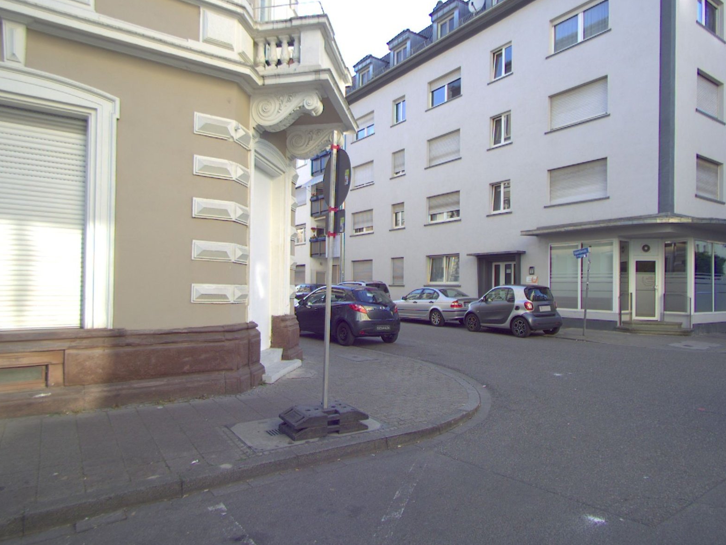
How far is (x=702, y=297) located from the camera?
1609 cm

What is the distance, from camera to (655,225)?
1464 centimetres

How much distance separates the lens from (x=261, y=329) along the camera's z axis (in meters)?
7.96

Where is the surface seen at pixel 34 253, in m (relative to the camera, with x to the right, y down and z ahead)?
(-3.80, -0.21, 5.12)

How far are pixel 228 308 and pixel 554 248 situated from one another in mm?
14473

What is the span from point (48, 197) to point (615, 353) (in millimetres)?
10535

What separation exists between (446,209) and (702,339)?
44.6 feet

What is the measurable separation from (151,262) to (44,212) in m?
1.28

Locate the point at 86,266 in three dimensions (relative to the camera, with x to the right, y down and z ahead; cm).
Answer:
(-324, -6, 523)

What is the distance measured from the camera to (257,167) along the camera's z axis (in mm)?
7769

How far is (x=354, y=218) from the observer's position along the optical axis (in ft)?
91.6

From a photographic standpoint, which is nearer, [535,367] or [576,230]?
[535,367]

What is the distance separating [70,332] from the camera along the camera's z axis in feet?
16.7

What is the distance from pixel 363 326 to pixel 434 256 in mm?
12384

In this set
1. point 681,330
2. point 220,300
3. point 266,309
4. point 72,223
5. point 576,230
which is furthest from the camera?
point 576,230

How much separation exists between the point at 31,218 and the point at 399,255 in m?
20.2

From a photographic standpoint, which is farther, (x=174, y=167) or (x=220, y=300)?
(x=220, y=300)

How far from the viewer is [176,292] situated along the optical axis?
5.75 metres

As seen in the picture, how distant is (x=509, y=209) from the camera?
18902 millimetres

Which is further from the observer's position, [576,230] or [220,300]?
[576,230]

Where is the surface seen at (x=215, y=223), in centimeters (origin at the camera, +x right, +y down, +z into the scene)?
(-200, -64, 610)

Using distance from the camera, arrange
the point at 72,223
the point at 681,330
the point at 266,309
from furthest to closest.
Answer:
the point at 681,330 → the point at 266,309 → the point at 72,223

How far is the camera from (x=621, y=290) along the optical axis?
16.1 metres
